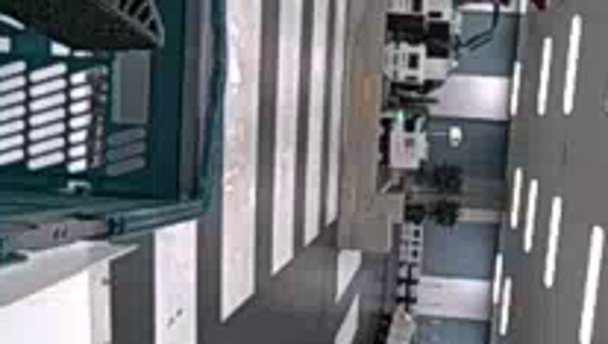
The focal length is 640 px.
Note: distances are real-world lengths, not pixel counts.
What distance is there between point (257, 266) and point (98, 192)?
3.47 m

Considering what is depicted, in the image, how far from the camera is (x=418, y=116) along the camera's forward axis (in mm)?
9486

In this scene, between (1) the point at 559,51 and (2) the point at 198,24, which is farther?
(1) the point at 559,51

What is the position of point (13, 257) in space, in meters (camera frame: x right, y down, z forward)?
(-0.102, 0.031, 0.240)

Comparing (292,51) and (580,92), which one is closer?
(292,51)

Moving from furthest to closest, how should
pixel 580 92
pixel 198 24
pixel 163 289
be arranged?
pixel 580 92
pixel 163 289
pixel 198 24

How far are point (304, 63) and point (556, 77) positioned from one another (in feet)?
19.24

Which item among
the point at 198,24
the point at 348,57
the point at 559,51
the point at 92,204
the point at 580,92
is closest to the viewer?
the point at 92,204

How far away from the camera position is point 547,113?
9.62 metres

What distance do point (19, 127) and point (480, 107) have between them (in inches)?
492.32

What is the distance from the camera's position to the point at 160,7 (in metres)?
0.41

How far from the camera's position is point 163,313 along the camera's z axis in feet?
8.46

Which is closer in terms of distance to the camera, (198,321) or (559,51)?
(198,321)

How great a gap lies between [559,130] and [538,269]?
2070 mm

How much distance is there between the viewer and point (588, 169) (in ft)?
22.21

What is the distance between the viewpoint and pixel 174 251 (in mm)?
2677

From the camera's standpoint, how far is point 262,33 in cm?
367.1

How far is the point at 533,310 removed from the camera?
915.0 cm

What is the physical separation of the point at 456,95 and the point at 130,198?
12.59 m

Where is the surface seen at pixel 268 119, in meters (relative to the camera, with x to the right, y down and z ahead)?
(-0.192, -0.306, 3.900)

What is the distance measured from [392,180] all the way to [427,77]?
1668 mm

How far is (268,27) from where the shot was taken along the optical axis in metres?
3.79

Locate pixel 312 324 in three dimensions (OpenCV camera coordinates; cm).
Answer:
(8.9, 138.6, 572.0)
